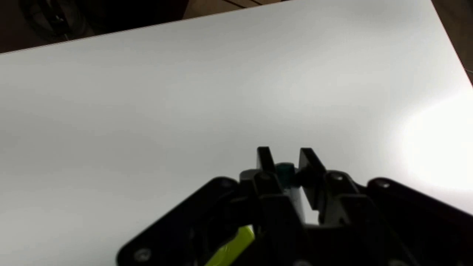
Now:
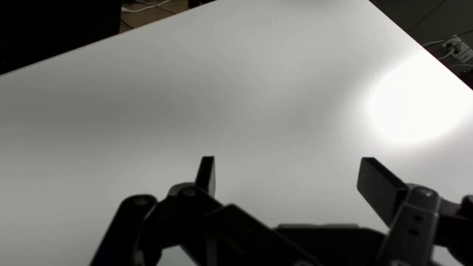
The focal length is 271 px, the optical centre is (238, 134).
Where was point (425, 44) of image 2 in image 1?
out of view
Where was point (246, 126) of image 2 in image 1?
[244, 124]
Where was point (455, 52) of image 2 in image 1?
out of view
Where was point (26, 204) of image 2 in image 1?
[78, 131]
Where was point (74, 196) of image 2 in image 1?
[106, 135]
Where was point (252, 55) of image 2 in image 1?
[280, 64]
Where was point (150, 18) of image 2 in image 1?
out of view
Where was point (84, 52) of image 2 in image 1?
[144, 31]
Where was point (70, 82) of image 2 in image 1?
[127, 53]
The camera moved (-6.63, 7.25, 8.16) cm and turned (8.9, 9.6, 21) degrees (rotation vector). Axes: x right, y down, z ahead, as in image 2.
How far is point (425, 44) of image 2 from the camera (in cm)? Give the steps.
Same point in image 1: out of view, so can't triangulate
Depth by eye ≈ 264.8 cm
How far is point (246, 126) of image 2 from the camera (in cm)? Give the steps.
Same point in image 1: (244, 124)
Lens distortion: small
Corrected for the turn = (244, 124) rotated by (-8.9, -9.6, -21) degrees = (203, 172)
Parallax in y = 172 - 126 = 46 px
Pixels from centre = 172 - 134 = 38 px
Depth = (focal length × move down - pixels from centre × move ahead) / parallax = (271 × 7.25 - 38 × 8.16) / 46 = (1964.75 - 310.08) / 46 = 1654.67 / 46 = 36.0 cm
